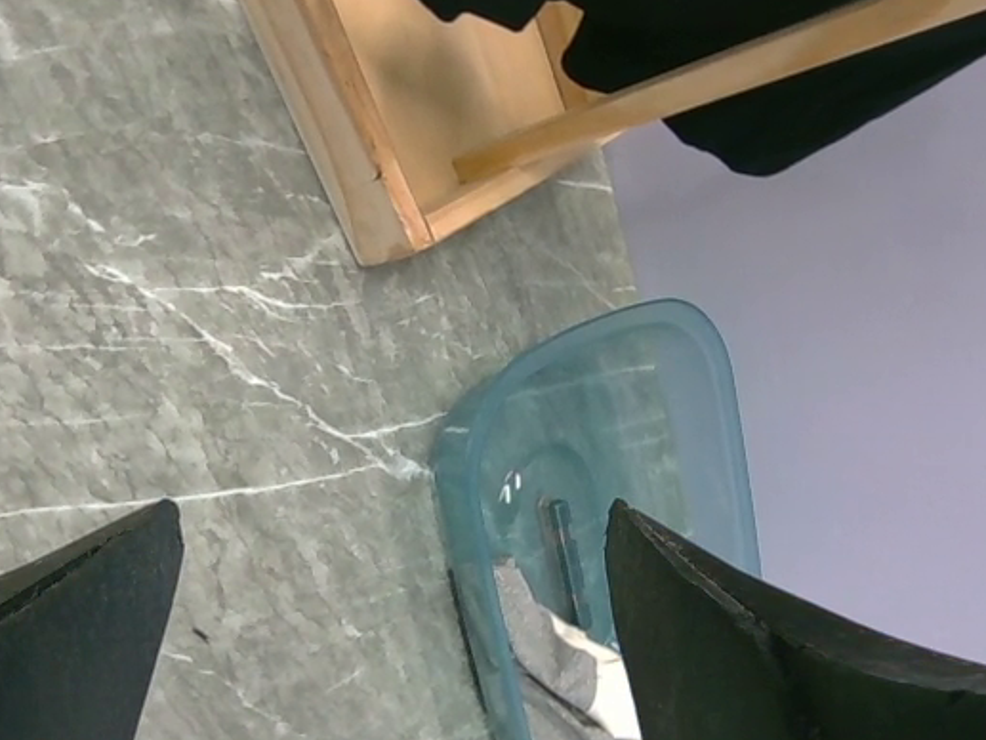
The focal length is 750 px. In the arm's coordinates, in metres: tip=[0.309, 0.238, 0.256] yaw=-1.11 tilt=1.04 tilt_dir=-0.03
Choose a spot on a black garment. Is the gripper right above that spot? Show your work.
Black garment: pixel (649, 23)
Where the gripper would land: (74, 462)
Error right in the picture ≈ 0.233 m
Error up in the picture ≈ 0.217 m
Picture right, in the arm's axes = (cos(yaw), sin(yaw)) = (cos(-1.11), sin(-1.11)) = (0.445, -0.896)
Picture up, in the arm's axes = (-sin(yaw), cos(yaw)) = (0.896, 0.445)
Move = error right × picture right + error up × picture up = 0.233 × (0.445, -0.896) + 0.217 × (0.896, 0.445) = (0.298, -0.112) m
Goal = tip + move = (0.309, 0.238) + (0.298, -0.112) = (0.607, 0.126) m
Length of the move = √(0.298² + (-0.112)²) = 0.318 m
Lined up (within 0.02 m)? 0.318 ≥ 0.02, so no
